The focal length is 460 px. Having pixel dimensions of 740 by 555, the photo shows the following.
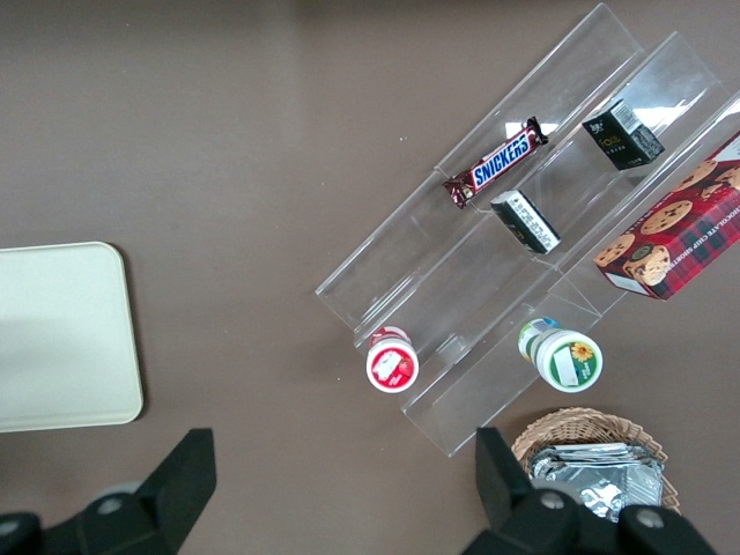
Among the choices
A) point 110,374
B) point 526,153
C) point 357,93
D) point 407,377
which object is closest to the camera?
point 407,377

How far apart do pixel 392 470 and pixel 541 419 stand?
0.720 feet

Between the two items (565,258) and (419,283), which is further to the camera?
(419,283)

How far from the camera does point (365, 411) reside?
25.33 inches

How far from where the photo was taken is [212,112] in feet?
1.984

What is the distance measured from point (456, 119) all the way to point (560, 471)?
1.551ft

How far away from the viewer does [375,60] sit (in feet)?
1.947

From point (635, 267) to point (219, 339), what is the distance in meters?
0.514

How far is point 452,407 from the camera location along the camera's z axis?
0.601 metres

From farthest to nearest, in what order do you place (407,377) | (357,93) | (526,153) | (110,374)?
(110,374), (357,93), (526,153), (407,377)

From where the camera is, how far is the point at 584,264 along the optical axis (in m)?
0.525

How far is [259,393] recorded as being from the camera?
2.120 feet

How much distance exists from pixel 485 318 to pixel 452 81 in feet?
1.034

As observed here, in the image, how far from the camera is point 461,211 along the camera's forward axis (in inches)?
24.13

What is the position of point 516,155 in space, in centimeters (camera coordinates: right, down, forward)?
(15.8, -13.5, 52.3)

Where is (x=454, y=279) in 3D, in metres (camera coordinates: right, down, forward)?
(0.106, 0.007, 0.623)

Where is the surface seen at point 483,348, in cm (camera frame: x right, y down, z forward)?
(14.4, 10.1, 61.9)

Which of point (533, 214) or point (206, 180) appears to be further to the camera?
point (206, 180)

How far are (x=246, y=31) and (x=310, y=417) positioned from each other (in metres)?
0.522

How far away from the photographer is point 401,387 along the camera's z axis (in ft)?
1.440

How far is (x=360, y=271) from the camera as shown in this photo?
2.045ft

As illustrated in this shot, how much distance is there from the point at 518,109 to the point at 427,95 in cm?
11.9

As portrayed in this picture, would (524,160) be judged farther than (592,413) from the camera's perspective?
No
